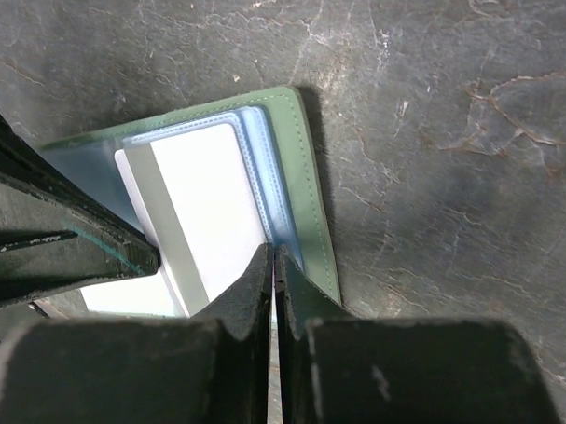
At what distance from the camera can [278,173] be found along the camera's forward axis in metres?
0.137

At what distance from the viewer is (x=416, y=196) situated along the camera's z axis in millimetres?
129

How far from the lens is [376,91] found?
124 mm

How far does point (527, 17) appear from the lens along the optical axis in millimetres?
102

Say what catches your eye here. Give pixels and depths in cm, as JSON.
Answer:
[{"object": "white credit card", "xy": [200, 204], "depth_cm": 15.2}]

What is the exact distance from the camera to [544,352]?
0.414 ft

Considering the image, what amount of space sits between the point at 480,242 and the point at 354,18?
3.41 inches

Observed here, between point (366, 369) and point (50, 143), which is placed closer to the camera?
point (366, 369)

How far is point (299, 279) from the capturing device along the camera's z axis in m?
0.104

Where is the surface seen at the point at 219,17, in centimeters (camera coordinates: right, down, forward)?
(-2.5, -7.6, 14.0)

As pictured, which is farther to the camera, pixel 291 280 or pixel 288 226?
pixel 288 226

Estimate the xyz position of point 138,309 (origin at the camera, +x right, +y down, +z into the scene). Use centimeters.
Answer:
(-7.9, 5.3, 19.8)

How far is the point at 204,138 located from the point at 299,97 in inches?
1.53

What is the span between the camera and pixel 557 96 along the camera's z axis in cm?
10.4

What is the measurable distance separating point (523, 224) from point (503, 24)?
61 millimetres

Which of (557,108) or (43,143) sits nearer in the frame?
(557,108)

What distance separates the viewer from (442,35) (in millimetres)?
112
